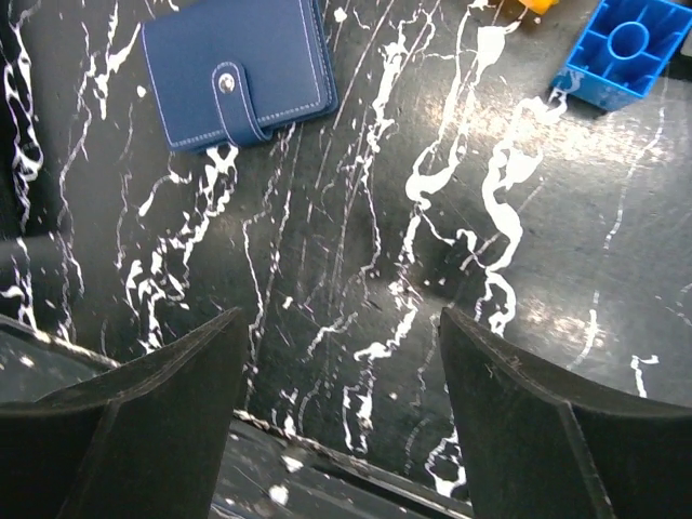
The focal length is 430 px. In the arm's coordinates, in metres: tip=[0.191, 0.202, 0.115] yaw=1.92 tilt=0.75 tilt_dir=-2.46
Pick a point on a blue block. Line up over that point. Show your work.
Blue block: at (630, 38)
Going straight down, the gripper lands at: (394, 271)
Gap right in the picture: about 0.097 m
Gap up in the picture: about 0.103 m
Picture right, in the arm's axes = (cos(yaw), sin(yaw)) = (cos(1.92), sin(1.92)) = (-0.342, 0.940)
Picture up, in the arm's axes = (-sin(yaw), cos(yaw)) = (-0.940, -0.342)
Move = gap right * picture right + gap up * picture up = 0.097 * (-0.342, 0.940) + 0.103 * (-0.940, -0.342) = (-0.130, 0.056) m
Goal = tip + move = (0.191, 0.202) + (-0.130, 0.056) = (0.061, 0.258) m
Distance to move = sqrt((-0.130)^2 + 0.056^2) = 0.142 m
Lined up before the move (within 0.02 m)? 0.142 >= 0.02, so no
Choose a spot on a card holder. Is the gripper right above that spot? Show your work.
Card holder: at (241, 67)
Going straight down, the gripper lands at: (394, 271)
Gap right in the picture: about -0.080 m
Gap up in the picture: about 0.110 m
Picture right, in the arm's axes = (cos(yaw), sin(yaw)) = (cos(1.92), sin(1.92)) = (-0.342, 0.940)
Picture up, in the arm's axes = (-sin(yaw), cos(yaw)) = (-0.940, -0.342)
Move = gap right * picture right + gap up * picture up = -0.080 * (-0.342, 0.940) + 0.110 * (-0.940, -0.342) = (-0.076, -0.113) m
Goal = tip + move = (0.191, 0.202) + (-0.076, -0.113) = (0.115, 0.089) m
Distance to move = sqrt((-0.076)^2 + (-0.113)^2) = 0.136 m
Lined up (within 0.02 m)? 0.136 >= 0.02, so no
